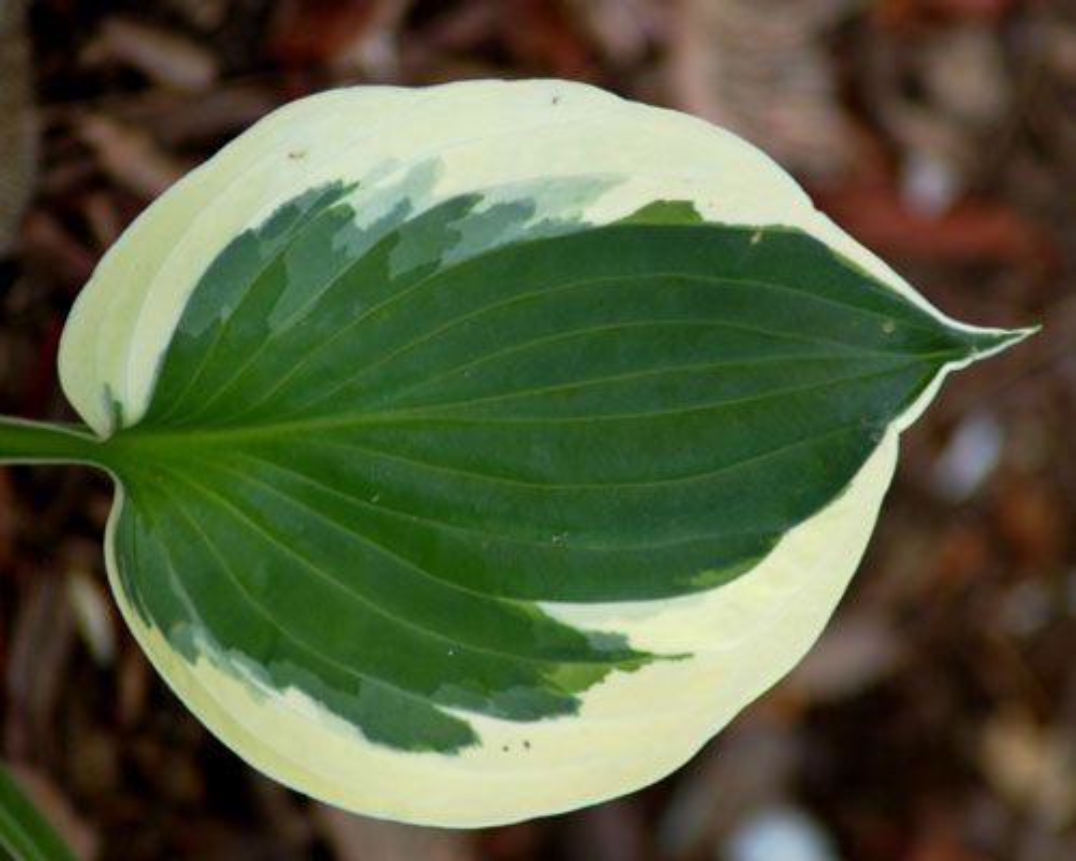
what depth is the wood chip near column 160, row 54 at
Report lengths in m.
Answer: Around 0.415m
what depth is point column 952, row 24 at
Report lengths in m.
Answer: Around 0.547m
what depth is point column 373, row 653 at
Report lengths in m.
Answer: Around 0.327m
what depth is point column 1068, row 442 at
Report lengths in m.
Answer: Around 0.561m
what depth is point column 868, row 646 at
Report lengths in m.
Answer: Around 0.542m
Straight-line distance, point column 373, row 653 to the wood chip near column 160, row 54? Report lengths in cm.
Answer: Around 13.8cm
